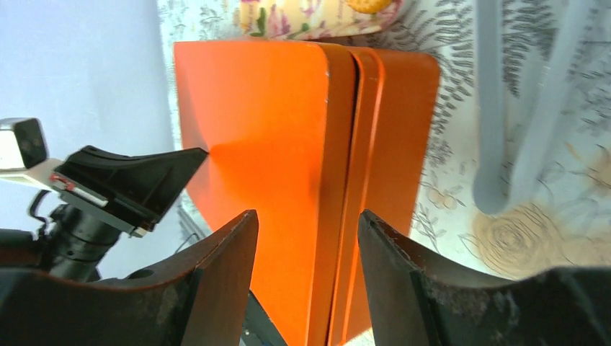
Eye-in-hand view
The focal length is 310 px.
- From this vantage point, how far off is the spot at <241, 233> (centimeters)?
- The camera is 11.4 cm from the spot at <241, 233>.
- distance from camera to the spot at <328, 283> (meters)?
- The spot at <328, 283> sits about 0.188 m away.
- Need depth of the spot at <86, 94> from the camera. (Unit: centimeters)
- It's 65.2 cm away.
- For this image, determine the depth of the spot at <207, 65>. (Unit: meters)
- It's 0.272 m away.
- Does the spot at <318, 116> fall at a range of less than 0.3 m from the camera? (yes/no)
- Yes.
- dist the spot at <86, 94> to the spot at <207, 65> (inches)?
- I'd say 21.4 in.
